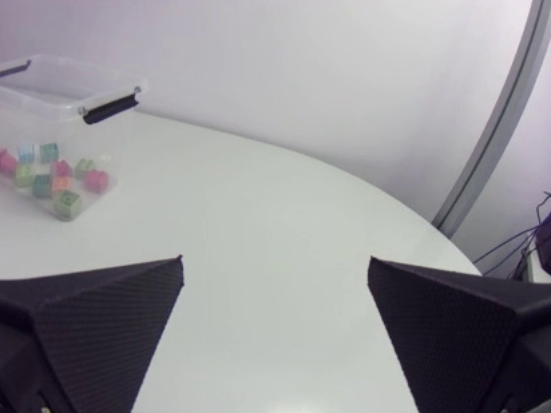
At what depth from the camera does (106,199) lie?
42.1 cm

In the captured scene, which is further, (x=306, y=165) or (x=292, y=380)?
(x=306, y=165)

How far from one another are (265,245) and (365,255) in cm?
17.9

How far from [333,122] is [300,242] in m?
0.416

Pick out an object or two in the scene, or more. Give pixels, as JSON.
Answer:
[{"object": "container", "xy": [44, 96]}]

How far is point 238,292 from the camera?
367 mm

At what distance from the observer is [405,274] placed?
0.260 feet

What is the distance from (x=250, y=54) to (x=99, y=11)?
0.432m

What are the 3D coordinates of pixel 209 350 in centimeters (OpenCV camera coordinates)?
(-6.9, 15.2, 28.8)

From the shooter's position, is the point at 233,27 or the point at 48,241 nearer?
the point at 48,241

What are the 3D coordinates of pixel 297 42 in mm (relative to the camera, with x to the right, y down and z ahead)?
(52, -394, 654)

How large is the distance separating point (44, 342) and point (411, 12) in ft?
2.791

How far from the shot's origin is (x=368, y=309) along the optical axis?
40.2 cm

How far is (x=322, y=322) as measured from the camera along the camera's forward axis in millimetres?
363

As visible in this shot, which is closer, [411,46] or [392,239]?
[392,239]

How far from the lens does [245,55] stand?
67.1cm

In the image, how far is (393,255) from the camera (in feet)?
1.731

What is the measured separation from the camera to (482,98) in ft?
2.354
